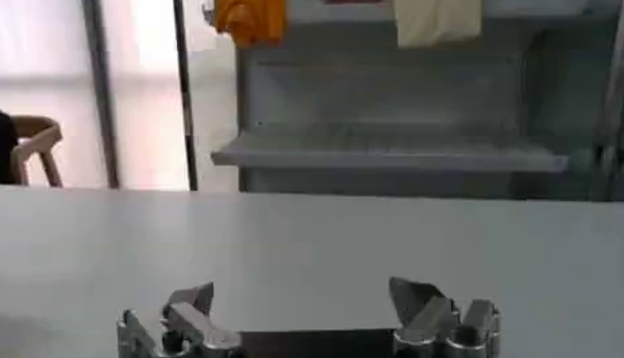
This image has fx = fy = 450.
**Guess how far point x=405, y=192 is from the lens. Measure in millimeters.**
It's roughly 1514 mm from the lens.

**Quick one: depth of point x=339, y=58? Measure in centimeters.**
The depth is 146.5 cm.

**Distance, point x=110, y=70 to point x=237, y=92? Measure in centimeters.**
It comes to 68.6 cm.

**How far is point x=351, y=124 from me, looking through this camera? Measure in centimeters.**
Estimated at 150.9 cm.

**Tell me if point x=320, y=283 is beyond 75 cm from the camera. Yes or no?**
No

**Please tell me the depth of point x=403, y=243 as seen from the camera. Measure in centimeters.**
It's about 47.5 cm away.

